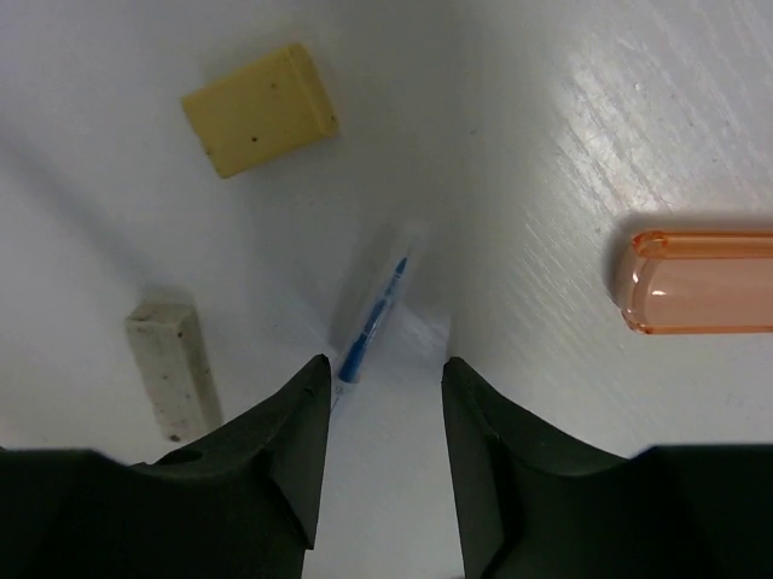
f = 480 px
- Would a gripper starting at the right edge of the image have less or more risk of hitting the beige eraser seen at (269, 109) than one at the left edge?
a: more
b: less
- b
- Which half of the photo could you skip when looking for the beige eraser, left or right?
a: left
b: right
- b
